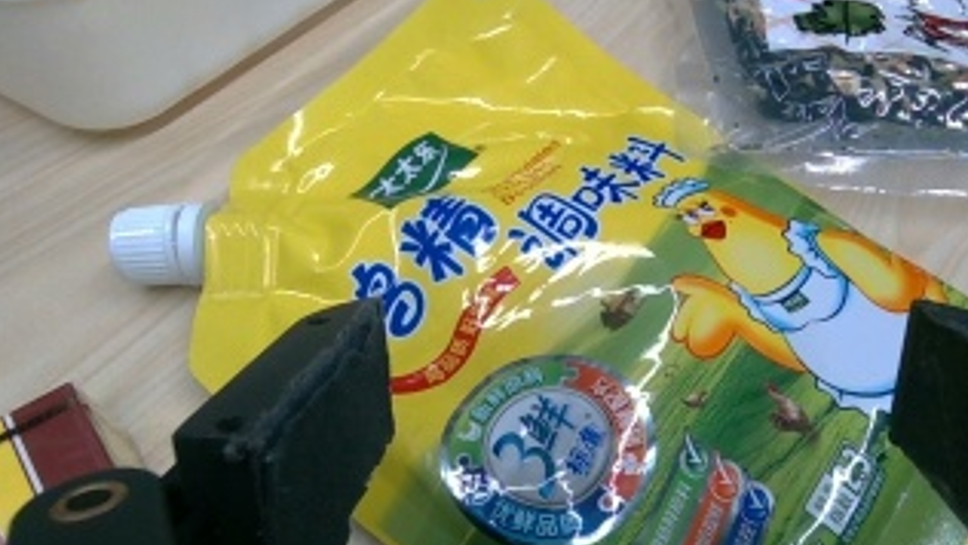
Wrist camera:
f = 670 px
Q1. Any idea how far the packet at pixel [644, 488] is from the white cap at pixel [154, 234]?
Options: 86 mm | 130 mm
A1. 130 mm

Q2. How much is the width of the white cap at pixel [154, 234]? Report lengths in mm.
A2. 21 mm

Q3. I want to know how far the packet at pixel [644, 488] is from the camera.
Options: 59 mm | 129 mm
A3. 129 mm

